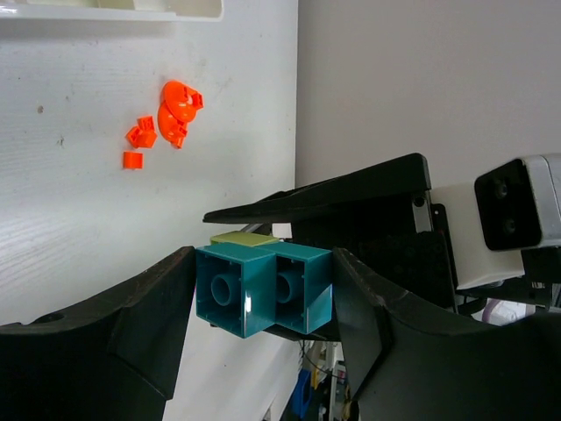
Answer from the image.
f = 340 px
So how far away from us is the point at (218, 118) in this picture, in millimeters? No need to be exact.
473
So how far away from us is the point at (170, 130) in this picture, in millimeters? No need to be exact.
375
So how far away from us is the point at (48, 93) in this picture, in millimeters? No need to be exact.
254
So how far away from us is the point at (415, 408) in this picture, in millimeters? No need to be exact.
69
So how far away from us is the point at (383, 256) in this picture, in millimeters? No need to be exact.
203
So how far away from us is the point at (414, 98) in this picture, in millimeters? No need to be exact.
696
How far from the point at (383, 256) is the point at (446, 58), in millimeters? No need to be exact.
614
